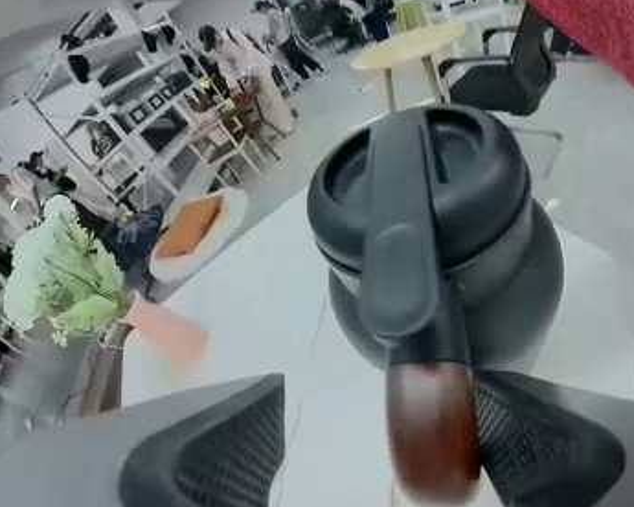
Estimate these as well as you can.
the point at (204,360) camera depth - 40.8 cm
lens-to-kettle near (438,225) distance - 7.2 cm
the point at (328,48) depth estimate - 433.0 cm
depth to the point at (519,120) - 142.5 cm
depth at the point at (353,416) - 25.5 cm
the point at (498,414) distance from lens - 6.1 cm
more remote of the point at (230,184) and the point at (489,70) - the point at (230,184)
